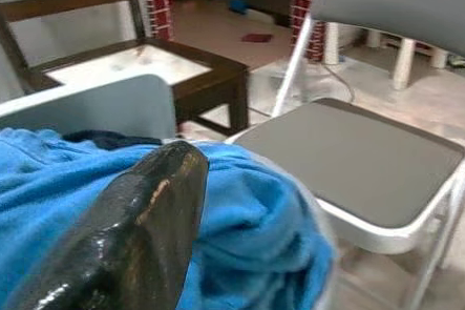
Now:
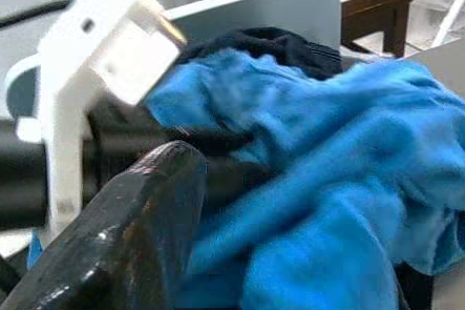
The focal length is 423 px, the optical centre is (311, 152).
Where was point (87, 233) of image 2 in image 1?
on the gripper
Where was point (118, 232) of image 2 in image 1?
on the gripper
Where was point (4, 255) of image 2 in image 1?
out of view
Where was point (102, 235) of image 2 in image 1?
on the gripper
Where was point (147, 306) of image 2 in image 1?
on the gripper
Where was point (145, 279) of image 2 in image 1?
on the gripper
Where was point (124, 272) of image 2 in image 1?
on the gripper
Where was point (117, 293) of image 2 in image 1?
on the gripper
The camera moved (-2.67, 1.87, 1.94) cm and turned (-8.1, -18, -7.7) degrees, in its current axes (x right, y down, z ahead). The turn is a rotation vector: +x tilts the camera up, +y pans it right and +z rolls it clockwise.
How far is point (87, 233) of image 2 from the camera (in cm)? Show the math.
Same point in image 1: it moves with the camera, so can't triangulate
Estimated depth: about 6.3 cm
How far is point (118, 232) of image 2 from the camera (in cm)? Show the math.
Same point in image 1: it moves with the camera, so can't triangulate
Estimated depth: about 6.3 cm
